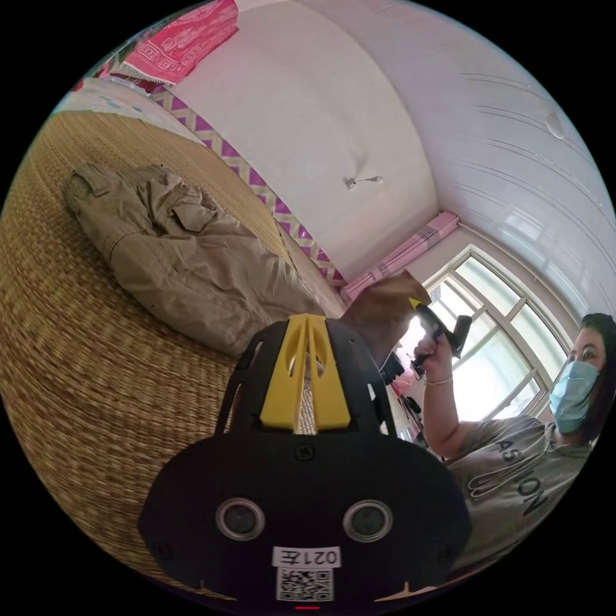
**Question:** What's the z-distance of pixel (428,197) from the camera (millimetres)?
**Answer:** 2698mm.

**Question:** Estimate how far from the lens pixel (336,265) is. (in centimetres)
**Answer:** Maybe 333.7cm.

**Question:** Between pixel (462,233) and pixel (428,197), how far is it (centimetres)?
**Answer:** Close to 100.0cm.

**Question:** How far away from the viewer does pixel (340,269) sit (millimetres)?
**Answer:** 3427mm.

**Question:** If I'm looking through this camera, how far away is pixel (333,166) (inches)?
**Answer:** Pixel (333,166) sits about 82.6in away.

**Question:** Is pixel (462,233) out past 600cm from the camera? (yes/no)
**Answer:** No

